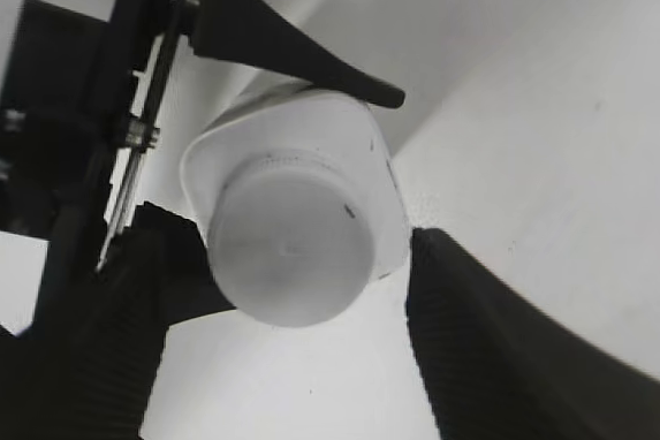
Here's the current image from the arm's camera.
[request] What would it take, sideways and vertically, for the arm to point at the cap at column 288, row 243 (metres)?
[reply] Go 0.000 m to the right and 0.002 m up.
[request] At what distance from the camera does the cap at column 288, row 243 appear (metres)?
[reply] It's about 0.128 m away.
